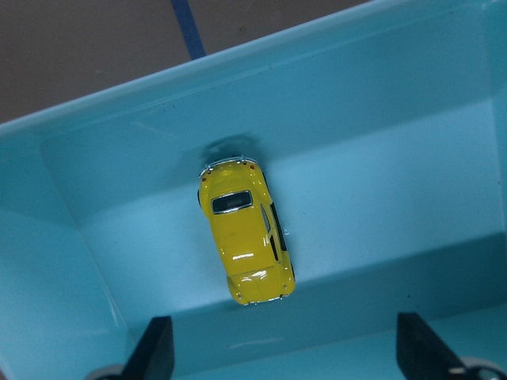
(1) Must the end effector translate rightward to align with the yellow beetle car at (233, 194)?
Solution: no
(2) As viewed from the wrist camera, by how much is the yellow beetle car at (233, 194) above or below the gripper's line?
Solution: Moving 1.9 in up aligns it.
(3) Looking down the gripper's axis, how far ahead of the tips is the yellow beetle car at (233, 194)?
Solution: Roughly 2.9 in.
